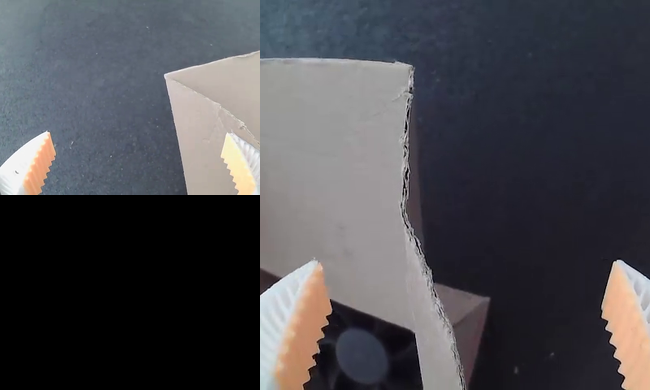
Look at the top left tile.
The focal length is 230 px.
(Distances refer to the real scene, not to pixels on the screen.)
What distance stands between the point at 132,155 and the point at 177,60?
0.561 feet

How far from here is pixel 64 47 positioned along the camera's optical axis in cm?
35.9

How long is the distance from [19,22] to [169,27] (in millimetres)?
318

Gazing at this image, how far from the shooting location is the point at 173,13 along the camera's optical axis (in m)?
0.41

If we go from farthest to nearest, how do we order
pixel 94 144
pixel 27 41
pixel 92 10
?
1. pixel 92 10
2. pixel 27 41
3. pixel 94 144

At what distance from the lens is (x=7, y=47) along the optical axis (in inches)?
14.06

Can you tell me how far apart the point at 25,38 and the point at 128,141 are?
0.28 m

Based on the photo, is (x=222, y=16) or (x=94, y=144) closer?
(x=94, y=144)

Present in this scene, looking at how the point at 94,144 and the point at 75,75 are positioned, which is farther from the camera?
the point at 75,75

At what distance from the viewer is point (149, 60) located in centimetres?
35.5

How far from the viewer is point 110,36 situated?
1.227 ft

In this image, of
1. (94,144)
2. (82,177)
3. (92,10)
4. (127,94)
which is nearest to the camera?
(82,177)

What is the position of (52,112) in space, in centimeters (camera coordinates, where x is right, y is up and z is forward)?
(-12.7, -1.7, 30.5)

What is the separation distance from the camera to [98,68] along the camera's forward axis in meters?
0.34

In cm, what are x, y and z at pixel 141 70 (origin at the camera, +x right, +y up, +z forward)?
(0.3, 4.8, 34.6)

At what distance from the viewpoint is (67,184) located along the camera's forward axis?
0.859 ft

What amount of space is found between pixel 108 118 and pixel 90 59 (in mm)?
107

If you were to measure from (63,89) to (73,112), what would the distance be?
4.3cm

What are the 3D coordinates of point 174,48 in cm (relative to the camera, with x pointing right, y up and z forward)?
(5.9, 9.0, 37.0)

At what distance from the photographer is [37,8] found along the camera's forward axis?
0.41 meters

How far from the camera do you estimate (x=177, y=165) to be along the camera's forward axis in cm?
28.5

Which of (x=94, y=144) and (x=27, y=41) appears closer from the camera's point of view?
(x=94, y=144)

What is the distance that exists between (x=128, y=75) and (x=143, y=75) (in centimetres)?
2.3
